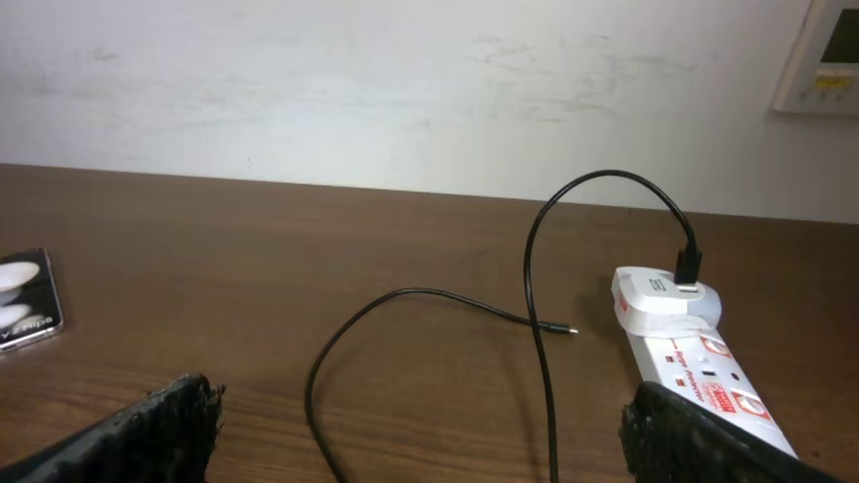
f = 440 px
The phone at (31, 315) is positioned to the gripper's left.
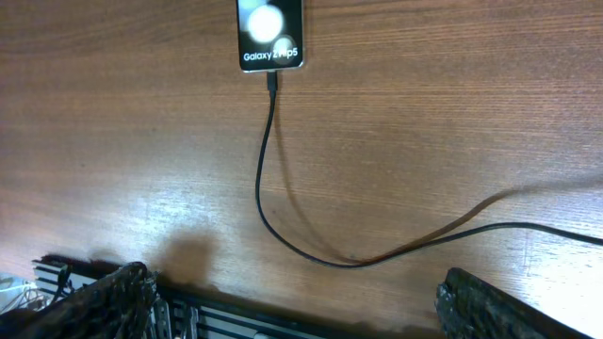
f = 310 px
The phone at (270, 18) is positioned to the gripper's left.
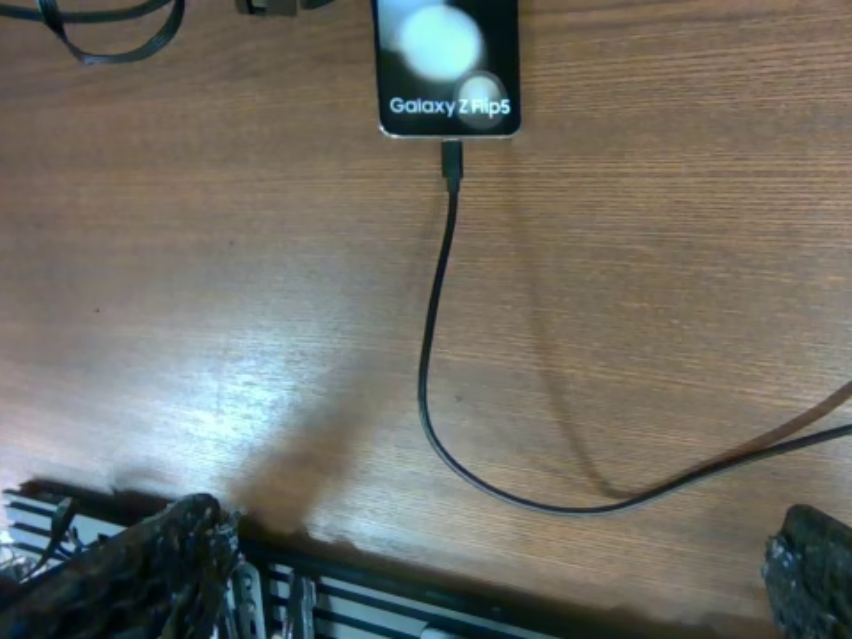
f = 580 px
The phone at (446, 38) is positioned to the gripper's left.
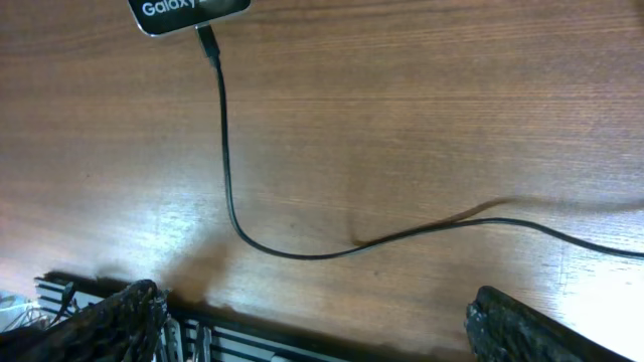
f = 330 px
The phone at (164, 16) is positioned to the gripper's left.
